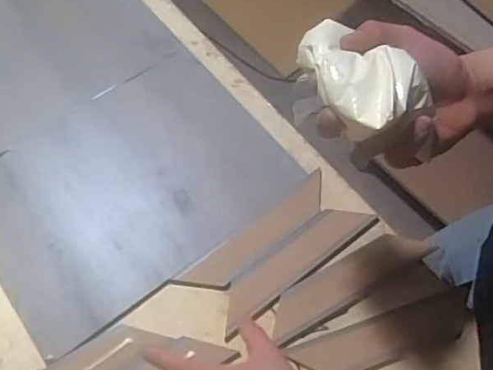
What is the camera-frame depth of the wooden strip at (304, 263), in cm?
57.8
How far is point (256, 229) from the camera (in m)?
0.586
